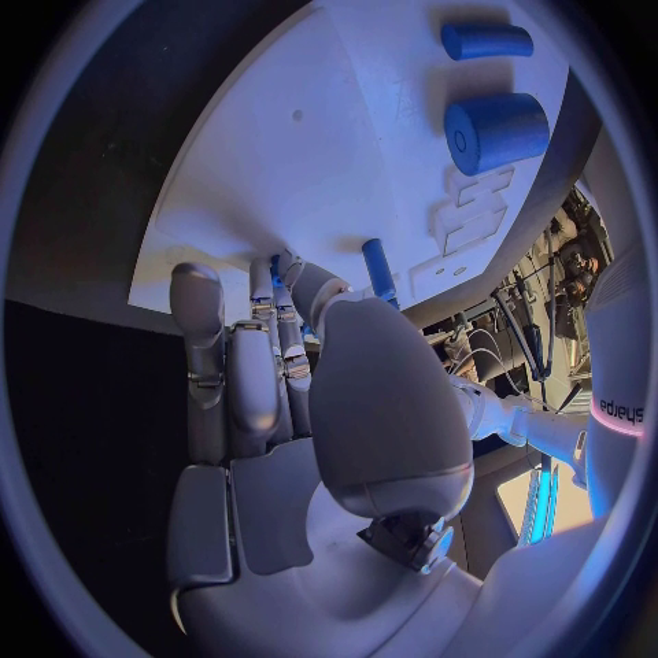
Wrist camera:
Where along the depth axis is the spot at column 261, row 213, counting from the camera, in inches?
3.9in.
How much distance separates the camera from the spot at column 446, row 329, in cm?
149.4cm.
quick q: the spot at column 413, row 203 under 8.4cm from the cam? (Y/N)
N.
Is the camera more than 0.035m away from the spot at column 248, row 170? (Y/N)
Y.
